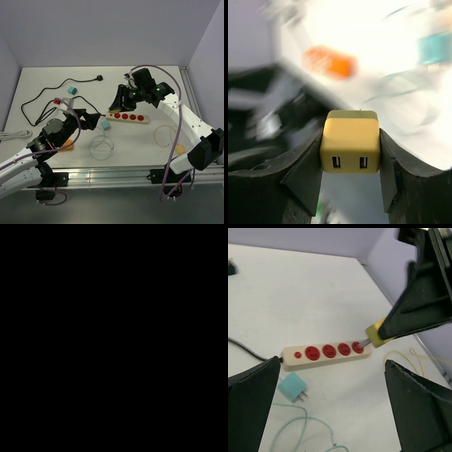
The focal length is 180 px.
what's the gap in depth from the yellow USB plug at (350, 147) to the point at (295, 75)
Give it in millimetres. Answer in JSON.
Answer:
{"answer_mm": 548}
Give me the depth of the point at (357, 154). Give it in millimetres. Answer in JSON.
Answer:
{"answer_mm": 119}
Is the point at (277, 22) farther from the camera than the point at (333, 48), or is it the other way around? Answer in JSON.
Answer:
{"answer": "point at (277, 22)"}
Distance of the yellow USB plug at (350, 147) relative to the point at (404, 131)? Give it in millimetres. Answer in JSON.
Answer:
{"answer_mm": 303}
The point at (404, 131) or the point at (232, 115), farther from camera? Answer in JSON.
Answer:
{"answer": "point at (404, 131)"}
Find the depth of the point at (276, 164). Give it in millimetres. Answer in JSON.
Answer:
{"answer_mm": 81}
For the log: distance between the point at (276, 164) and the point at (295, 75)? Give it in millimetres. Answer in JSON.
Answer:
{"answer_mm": 619}
